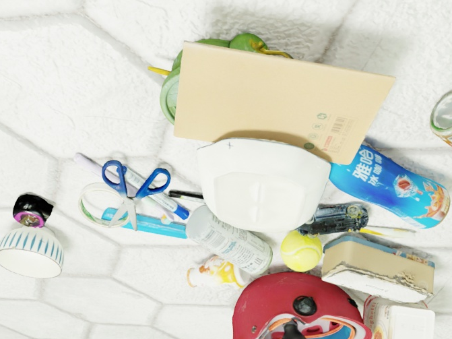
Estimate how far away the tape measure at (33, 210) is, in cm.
99.4
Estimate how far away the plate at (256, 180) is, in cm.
79.1
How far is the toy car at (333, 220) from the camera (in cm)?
90.4
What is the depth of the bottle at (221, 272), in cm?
107.3
